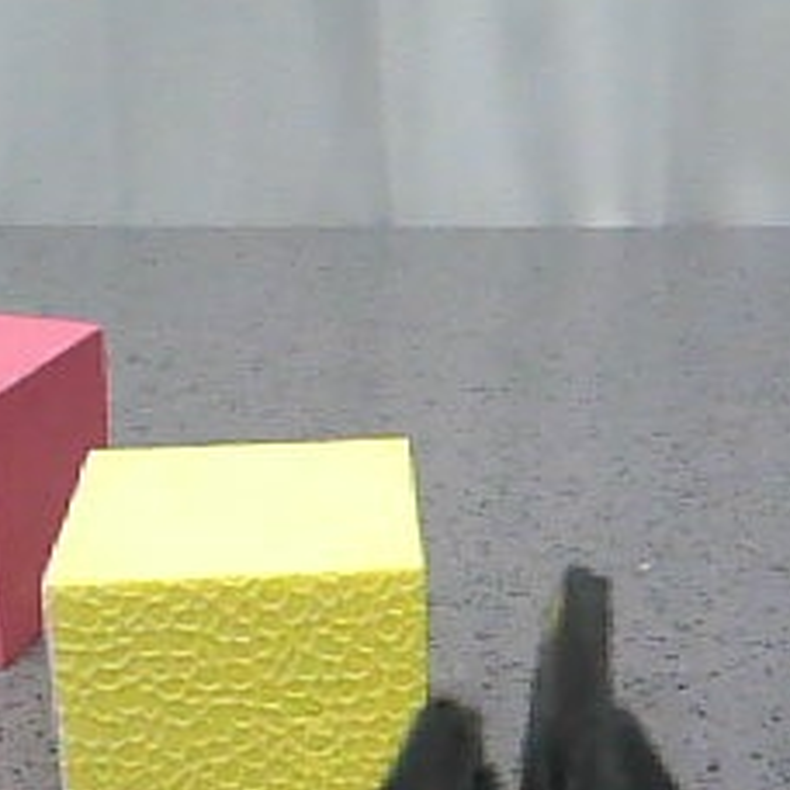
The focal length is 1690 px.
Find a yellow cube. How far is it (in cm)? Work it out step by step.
Pixel: (237, 587)
Endpoints: (55, 681), (425, 660)
Apparent span = sqrt((425 - 55)**2 + (681 - 660)**2) = 371 px
True span ~ 5.9 cm
Distance from the camera = focal length * true span / apparent span = 1690 * 5.9 / 371 = 26.9 cm
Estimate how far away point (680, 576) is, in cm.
41.4
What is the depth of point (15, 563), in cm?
36.7
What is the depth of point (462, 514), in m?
0.453
